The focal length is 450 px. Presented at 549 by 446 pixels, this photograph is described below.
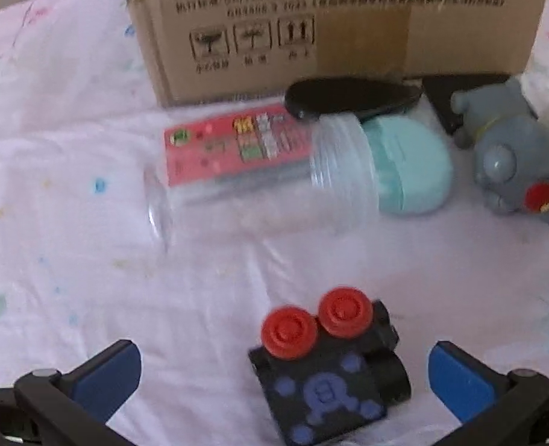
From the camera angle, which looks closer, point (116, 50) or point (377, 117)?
point (377, 117)

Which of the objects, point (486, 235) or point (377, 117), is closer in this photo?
point (486, 235)

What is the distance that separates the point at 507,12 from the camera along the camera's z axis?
0.742ft

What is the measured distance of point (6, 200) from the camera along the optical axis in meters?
0.230

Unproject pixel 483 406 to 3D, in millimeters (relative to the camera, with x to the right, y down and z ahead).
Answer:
(51, 44, 95)

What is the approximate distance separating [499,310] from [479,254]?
0.029 m

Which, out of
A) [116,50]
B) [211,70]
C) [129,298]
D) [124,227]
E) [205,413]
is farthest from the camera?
[116,50]

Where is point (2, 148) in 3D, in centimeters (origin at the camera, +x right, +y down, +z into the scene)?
(-18.1, -5.1, 25.6)

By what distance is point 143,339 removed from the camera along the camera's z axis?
17.9cm

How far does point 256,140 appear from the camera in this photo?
0.231 metres

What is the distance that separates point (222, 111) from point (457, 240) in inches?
5.98

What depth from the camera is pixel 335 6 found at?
22.0 centimetres

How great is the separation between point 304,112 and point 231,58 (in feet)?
0.189

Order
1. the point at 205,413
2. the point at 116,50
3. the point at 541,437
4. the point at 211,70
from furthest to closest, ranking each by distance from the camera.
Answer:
1. the point at 116,50
2. the point at 211,70
3. the point at 205,413
4. the point at 541,437

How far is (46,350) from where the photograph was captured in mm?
177

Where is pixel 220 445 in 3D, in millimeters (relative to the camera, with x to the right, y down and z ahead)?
(-20, 82, 152)

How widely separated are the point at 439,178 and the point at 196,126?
5.14 inches

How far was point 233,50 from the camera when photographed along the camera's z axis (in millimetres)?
236

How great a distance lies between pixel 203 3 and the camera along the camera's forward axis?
21.0 centimetres

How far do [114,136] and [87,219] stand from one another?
6.1 centimetres

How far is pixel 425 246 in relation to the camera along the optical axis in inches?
7.76

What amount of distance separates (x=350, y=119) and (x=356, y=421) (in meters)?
0.115

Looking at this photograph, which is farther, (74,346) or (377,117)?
(377,117)
